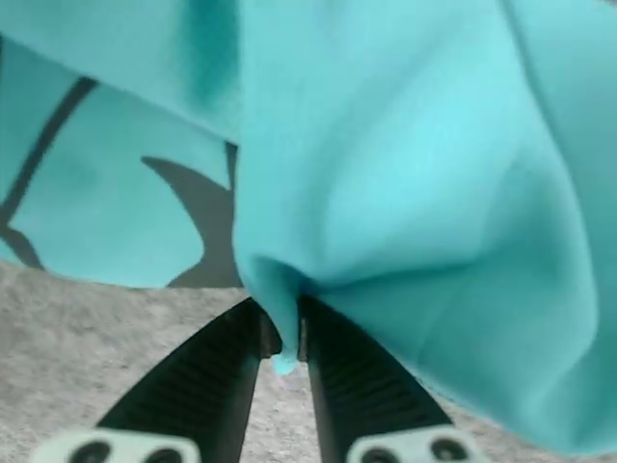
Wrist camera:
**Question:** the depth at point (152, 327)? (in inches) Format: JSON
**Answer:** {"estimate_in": 5.3}

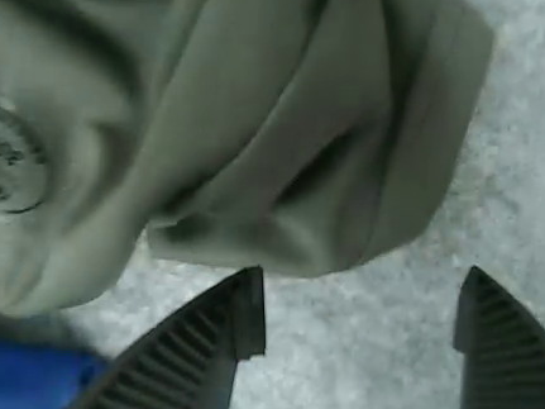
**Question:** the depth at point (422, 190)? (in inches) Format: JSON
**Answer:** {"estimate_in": 6.0}

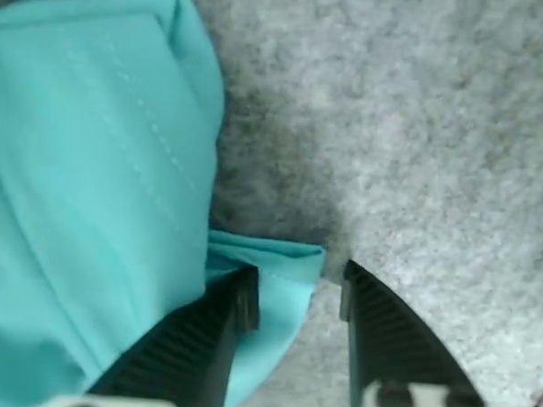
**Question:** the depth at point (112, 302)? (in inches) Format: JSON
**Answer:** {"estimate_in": 4.2}

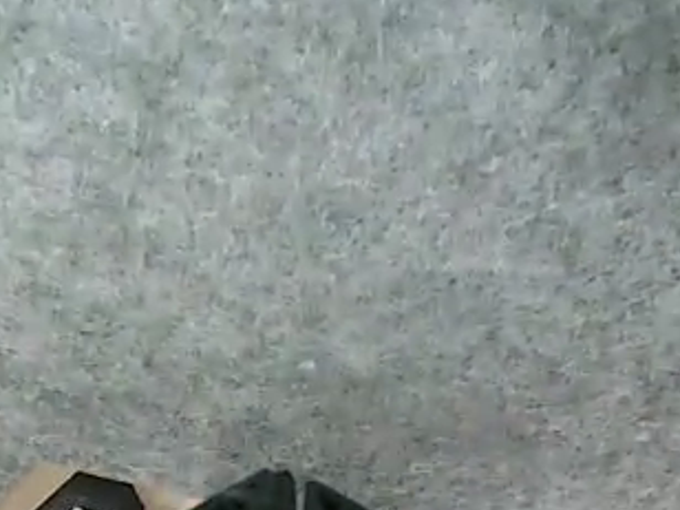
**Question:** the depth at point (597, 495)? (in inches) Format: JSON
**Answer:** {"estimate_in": 8.4}

